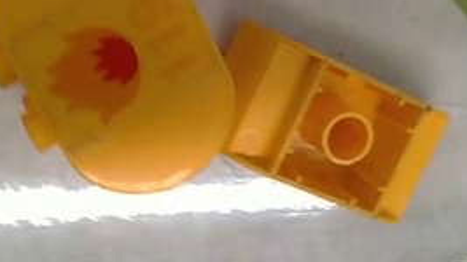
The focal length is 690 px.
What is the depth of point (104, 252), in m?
0.179
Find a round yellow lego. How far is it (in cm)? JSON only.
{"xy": [98, 28], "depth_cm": 13.6}
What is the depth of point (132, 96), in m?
0.140
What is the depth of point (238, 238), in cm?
18.7
